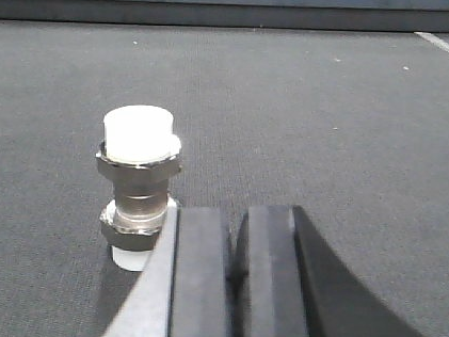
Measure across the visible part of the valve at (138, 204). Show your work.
Physical size: about 10.1 cm
Opposite edges: (138, 105), (138, 271)
Size in pixels = 271 - 105 = 166 px
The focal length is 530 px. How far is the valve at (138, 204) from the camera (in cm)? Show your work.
Distance = focal length * physical size / size in pixels = 530 * 10.1 / 166 = 32.2 cm
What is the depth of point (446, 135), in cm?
52.9
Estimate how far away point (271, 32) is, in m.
0.868
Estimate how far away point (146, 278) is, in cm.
9.1
